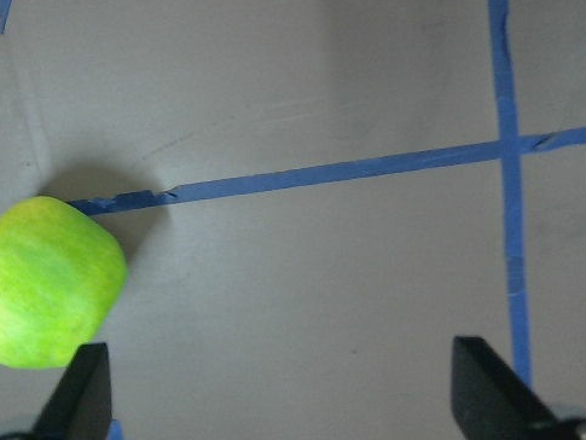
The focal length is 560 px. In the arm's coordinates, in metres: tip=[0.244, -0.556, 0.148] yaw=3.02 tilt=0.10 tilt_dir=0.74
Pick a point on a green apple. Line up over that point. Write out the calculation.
Green apple: pixel (41, 282)
Going straight down, the gripper lands at: (274, 206)
Error right in the image ~ -0.107 m
Error up in the image ~ -0.019 m
Image right, in the arm's axes = (cos(yaw), sin(yaw)) = (cos(3.02), sin(3.02)) = (-0.993, 0.121)
Image up, in the arm's axes = (-sin(yaw), cos(yaw)) = (-0.121, -0.993)
Move = error right * image right + error up * image up = -0.107 * (-0.993, 0.121) + (-0.019) * (-0.121, -0.993) = (0.109, 0.006) m
Target = tip + move = (0.244, -0.556) + (0.109, 0.006) = (0.353, -0.550) m
Distance to move = sqrt(0.109**2 + 0.006**2) = 0.109 m
Already lined up (within 0.02 m)? 0.109 >= 0.02, so no
